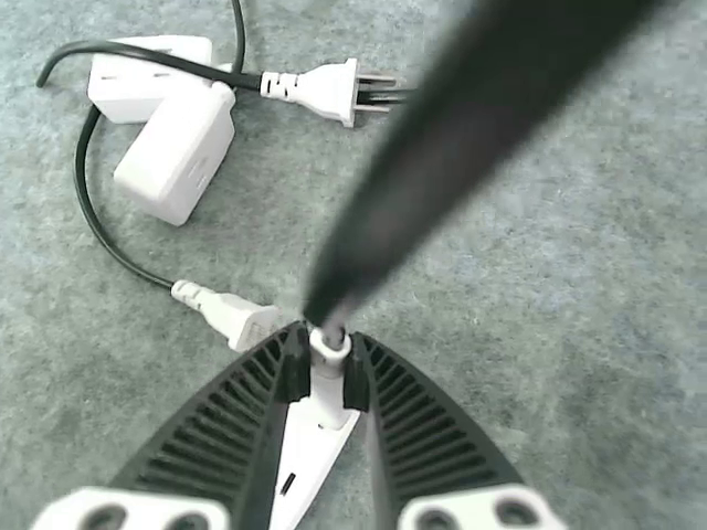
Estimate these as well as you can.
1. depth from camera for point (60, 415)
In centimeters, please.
19.3 cm
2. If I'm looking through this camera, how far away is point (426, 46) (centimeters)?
21.0 cm
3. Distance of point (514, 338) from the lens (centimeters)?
17.3 cm
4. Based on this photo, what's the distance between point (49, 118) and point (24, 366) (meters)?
0.113 m
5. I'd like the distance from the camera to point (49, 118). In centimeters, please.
23.3 cm
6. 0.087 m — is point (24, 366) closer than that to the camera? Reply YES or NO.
NO
